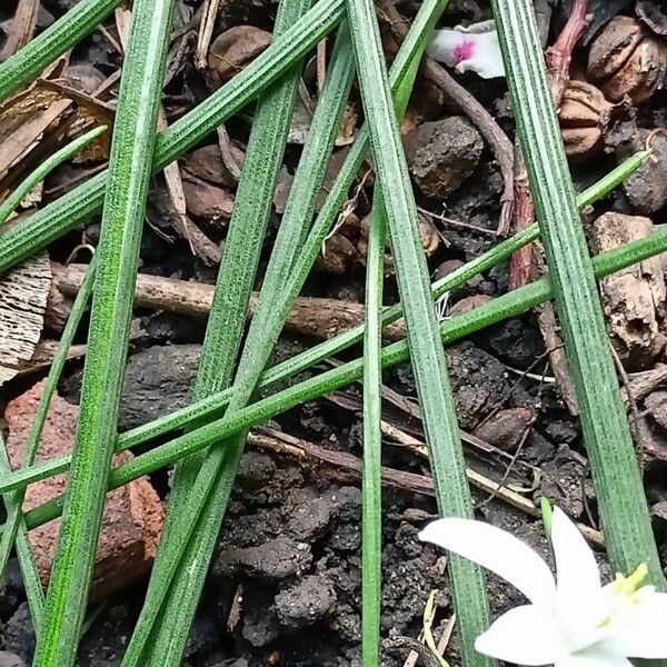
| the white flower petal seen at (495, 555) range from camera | 15 centimeters |
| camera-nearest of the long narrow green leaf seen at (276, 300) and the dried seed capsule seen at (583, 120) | The long narrow green leaf |
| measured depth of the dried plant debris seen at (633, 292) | 20 centimeters |
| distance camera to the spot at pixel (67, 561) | 17 centimeters |
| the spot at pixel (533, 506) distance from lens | 20 centimeters |
